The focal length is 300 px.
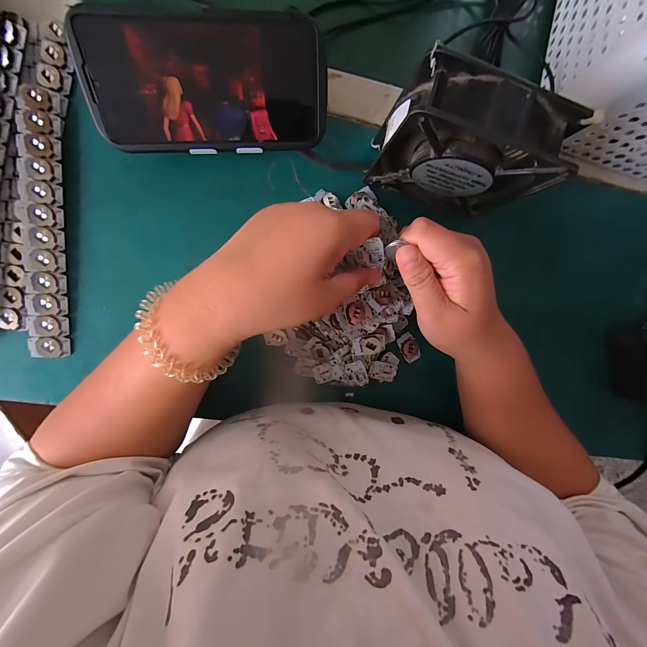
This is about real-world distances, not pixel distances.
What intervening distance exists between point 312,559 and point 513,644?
99mm

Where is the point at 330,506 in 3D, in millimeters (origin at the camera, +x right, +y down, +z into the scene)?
(4, 106, 175)

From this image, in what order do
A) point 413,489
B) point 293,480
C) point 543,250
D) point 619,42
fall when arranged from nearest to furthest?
point 293,480, point 413,489, point 619,42, point 543,250

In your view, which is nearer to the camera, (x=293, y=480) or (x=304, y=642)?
(x=304, y=642)

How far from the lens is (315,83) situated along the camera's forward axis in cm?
23.6

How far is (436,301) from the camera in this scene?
20.2 cm

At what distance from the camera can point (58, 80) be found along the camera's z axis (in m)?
0.251

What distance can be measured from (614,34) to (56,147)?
1.469 ft

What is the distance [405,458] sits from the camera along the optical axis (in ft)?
0.733

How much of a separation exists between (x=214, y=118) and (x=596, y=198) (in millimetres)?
406

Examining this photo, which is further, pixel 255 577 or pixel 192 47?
pixel 192 47

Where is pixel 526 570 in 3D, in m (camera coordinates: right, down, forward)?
(0.110, 0.135, 0.165)

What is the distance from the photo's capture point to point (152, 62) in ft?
0.705

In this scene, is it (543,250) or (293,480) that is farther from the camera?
(543,250)

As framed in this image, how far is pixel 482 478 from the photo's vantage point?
0.206 meters

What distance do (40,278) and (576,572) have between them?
1.392 feet

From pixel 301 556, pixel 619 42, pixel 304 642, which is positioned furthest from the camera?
pixel 619 42

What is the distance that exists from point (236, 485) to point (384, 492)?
100 mm

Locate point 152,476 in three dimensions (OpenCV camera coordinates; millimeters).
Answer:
(-121, 108, 215)

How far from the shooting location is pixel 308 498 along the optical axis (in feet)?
0.579

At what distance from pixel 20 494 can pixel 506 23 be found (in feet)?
1.765

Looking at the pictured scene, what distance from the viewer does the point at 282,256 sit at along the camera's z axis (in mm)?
169

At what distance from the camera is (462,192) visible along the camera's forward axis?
25.8cm
